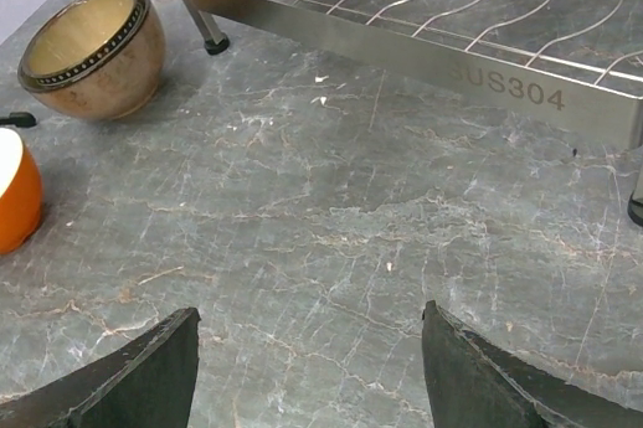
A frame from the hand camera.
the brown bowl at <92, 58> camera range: 41.0 cm
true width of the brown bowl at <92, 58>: 11.7 cm
